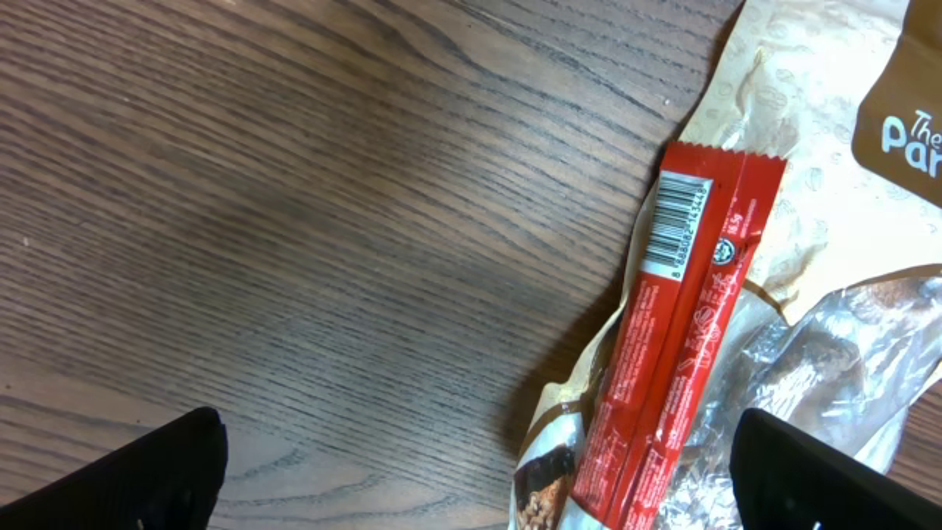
Aligning the claw with the red bar wrapper at pixel column 717, row 184 in the gripper frame takes 0.075 meters right and 0.031 meters up.
The displacement from the fingertips to the barcode in the end-effector frame is 0.066 meters right, 0.028 meters up and 0.074 meters forward.
Measured from the camera, the red bar wrapper at pixel column 717, row 184 is 0.144 meters away.
